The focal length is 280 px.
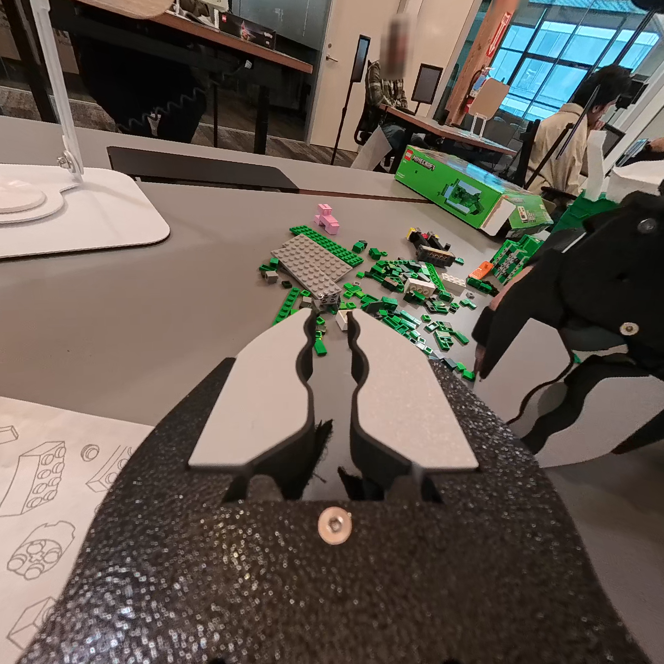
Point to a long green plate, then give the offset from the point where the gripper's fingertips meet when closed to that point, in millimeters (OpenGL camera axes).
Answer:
[326, 244], offset (-6, 98, -197)

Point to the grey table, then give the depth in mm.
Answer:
(144, 305), 207 mm

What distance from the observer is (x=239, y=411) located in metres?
0.076

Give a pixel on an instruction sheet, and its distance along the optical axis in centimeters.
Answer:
(43,485), 11.6 centimeters

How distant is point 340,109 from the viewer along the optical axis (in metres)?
3.753

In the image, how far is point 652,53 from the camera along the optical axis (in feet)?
14.711

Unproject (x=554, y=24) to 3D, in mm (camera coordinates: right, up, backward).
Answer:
(3487, 4826, -4365)

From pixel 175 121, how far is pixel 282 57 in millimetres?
581

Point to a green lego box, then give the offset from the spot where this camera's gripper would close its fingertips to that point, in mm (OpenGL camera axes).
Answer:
(463, 194), offset (278, 283, -446)

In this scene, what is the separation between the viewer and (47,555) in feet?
0.339

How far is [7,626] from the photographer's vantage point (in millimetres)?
90

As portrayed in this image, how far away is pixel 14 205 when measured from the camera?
0.745ft

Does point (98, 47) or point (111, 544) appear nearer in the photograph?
point (111, 544)

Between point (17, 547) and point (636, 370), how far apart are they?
0.865 ft

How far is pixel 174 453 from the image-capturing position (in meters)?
0.065

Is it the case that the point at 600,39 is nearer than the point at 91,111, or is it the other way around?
the point at 91,111

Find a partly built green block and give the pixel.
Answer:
(517, 258)

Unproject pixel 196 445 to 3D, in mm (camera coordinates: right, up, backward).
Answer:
(-32, -27, -67)

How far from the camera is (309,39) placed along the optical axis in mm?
3111

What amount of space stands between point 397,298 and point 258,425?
0.873ft

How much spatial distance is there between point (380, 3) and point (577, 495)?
193.27 inches

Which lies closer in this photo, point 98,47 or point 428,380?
point 428,380
